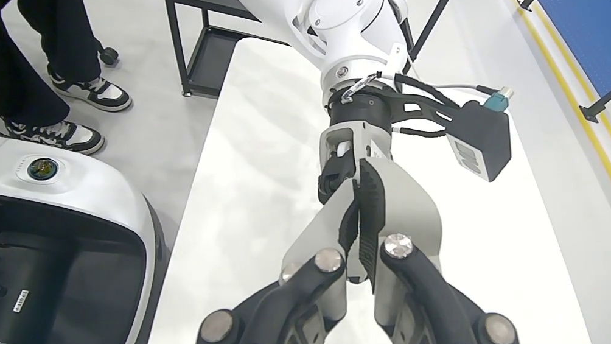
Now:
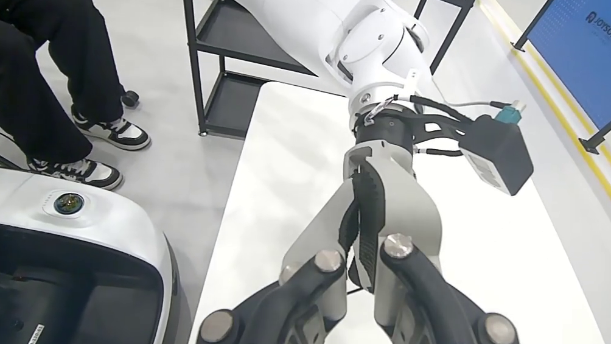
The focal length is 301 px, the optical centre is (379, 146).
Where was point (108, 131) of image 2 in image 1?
[86, 92]
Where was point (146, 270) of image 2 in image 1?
[128, 235]
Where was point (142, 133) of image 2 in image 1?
[122, 93]
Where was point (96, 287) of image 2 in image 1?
[79, 252]
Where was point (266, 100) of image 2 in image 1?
[241, 60]
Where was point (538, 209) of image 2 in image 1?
[528, 181]
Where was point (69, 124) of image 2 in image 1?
[42, 85]
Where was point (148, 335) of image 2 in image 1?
[133, 298]
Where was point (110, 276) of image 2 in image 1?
[92, 241]
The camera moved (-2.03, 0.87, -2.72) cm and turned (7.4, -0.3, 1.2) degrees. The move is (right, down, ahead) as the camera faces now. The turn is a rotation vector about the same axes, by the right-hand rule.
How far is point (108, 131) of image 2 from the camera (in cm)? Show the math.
Match in image 1: (86, 92)
Lens distortion: too large to triangulate
Depth by eye ≈ 73.1 cm
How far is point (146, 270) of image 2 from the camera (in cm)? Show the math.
Match in image 1: (128, 235)
Lens distortion: too large to triangulate
Depth by eye ≈ 48.2 cm
